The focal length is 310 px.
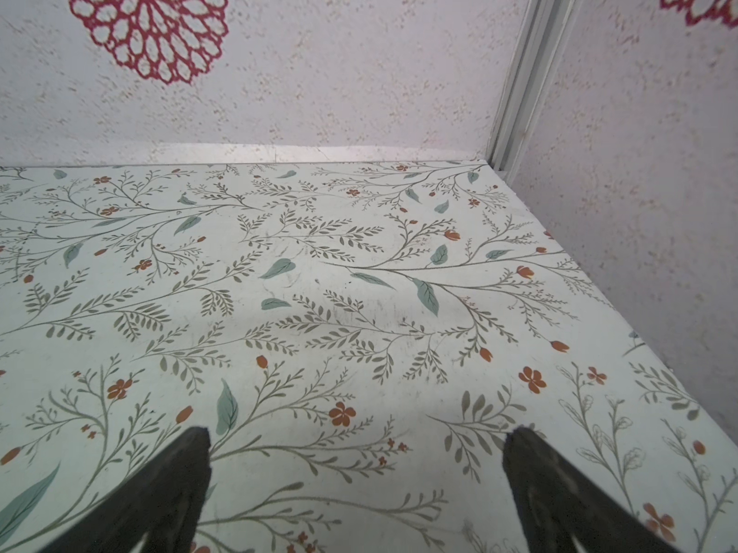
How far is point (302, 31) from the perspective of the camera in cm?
36.7

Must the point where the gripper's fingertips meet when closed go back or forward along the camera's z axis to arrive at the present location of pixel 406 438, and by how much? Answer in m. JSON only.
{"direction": "forward", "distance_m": 0.085}

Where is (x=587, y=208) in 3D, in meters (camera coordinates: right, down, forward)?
(0.238, -0.071, 0.344)

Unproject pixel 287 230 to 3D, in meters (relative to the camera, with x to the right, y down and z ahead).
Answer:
(-0.083, -0.044, 0.311)

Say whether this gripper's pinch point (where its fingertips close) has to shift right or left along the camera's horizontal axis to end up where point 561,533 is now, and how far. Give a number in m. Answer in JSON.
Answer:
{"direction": "right", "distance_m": 0.051}

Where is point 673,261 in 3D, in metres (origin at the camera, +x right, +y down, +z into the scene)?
(0.251, -0.012, 0.263)

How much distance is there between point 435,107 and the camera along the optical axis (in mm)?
444

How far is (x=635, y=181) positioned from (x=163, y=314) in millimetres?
419

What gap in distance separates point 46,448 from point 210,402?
82 mm

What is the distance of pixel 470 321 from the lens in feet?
0.795

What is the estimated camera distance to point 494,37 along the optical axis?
396 mm

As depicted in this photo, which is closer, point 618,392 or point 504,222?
point 618,392

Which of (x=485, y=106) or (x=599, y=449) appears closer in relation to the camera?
(x=599, y=449)

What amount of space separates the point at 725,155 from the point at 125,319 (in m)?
0.450

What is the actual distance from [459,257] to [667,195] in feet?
0.571

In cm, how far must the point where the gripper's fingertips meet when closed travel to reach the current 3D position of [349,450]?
9.0

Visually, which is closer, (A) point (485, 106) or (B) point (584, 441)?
(B) point (584, 441)

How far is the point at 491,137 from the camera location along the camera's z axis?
0.471 meters

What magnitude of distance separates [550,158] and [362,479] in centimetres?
40.1

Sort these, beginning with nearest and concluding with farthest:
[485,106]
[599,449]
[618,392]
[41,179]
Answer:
[599,449] → [618,392] → [41,179] → [485,106]

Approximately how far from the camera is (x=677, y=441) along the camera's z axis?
0.189m

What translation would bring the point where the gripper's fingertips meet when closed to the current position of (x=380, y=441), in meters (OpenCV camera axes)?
(0.010, 0.040, 0.083)

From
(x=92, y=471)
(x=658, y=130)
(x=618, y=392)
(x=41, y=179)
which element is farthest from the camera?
(x=41, y=179)

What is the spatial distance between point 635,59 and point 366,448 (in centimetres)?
38.6

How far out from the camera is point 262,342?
0.218 m

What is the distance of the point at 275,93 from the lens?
40.7cm

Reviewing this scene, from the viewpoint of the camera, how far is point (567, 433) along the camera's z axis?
18.8cm
